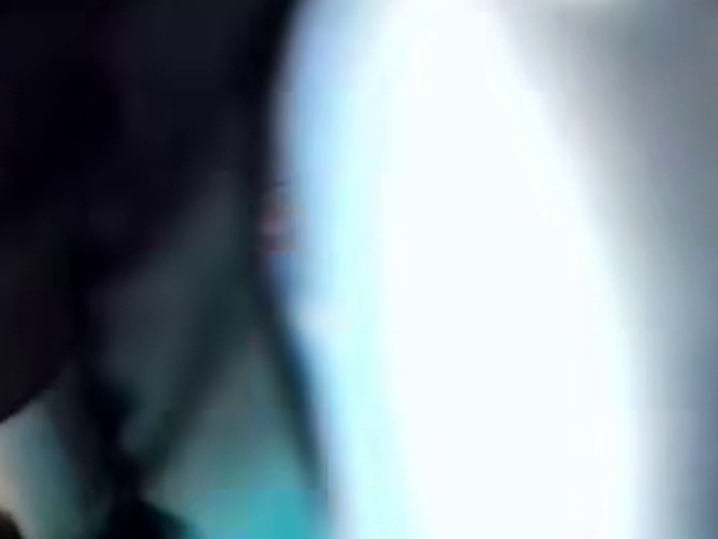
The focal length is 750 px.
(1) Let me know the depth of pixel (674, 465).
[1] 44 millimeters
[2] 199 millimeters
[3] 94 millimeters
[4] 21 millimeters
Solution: [1] 44 millimeters
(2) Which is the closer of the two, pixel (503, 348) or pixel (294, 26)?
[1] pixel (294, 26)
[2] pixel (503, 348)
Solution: [2] pixel (503, 348)
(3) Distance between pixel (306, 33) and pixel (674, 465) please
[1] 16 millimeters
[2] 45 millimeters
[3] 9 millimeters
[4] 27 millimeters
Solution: [2] 45 millimeters
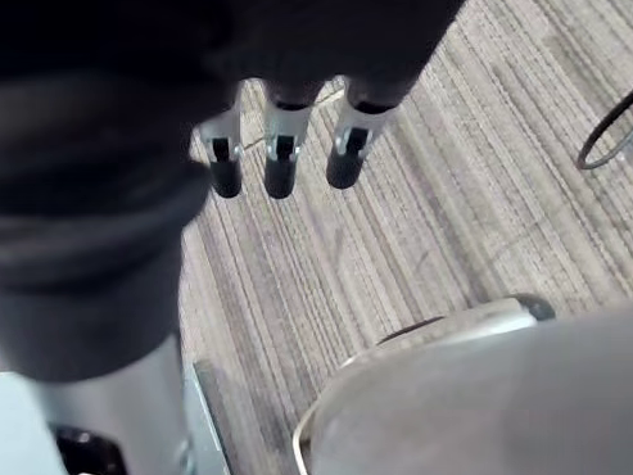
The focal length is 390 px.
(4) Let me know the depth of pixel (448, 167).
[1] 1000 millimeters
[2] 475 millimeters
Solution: [2] 475 millimeters
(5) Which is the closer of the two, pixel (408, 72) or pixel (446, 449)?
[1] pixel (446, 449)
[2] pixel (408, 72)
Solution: [2] pixel (408, 72)
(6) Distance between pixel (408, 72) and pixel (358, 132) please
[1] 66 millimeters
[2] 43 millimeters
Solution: [1] 66 millimeters
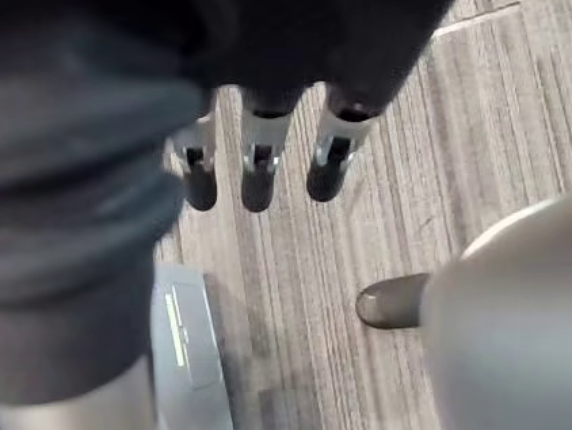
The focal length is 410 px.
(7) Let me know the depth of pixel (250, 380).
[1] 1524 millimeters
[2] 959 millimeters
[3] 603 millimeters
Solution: [3] 603 millimeters
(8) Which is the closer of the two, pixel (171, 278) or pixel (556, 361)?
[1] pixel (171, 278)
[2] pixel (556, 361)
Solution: [2] pixel (556, 361)
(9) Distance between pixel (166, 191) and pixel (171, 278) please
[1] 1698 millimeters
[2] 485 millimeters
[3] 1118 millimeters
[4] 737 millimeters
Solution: [2] 485 millimeters
